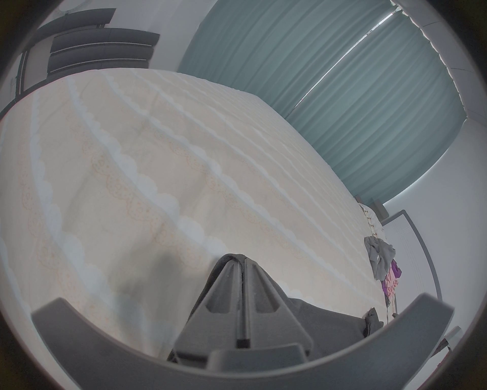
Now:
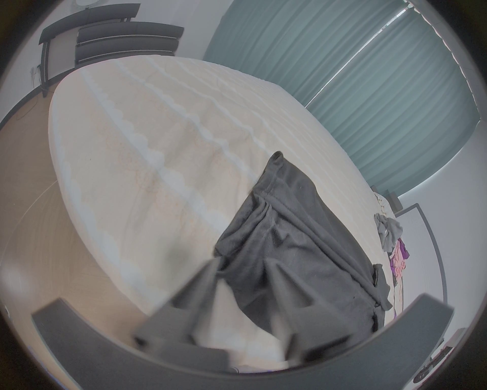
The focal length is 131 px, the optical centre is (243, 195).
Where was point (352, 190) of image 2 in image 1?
[345, 223]
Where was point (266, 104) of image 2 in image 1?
[231, 123]
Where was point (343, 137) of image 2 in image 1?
[327, 147]
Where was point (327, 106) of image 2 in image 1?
[309, 115]
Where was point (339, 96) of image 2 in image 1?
[322, 104]
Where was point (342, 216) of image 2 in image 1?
[335, 286]
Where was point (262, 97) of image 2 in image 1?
[227, 113]
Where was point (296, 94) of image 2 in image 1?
[276, 103]
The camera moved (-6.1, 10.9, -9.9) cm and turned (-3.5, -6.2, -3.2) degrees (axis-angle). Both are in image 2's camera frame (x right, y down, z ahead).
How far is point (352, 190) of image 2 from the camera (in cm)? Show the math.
In image 1: (345, 223)
Lens distortion: too large to triangulate
Estimated depth: about 42.7 cm
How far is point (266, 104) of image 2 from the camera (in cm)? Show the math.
In image 1: (231, 123)
Lens distortion: too large to triangulate
Estimated depth: about 36.5 cm
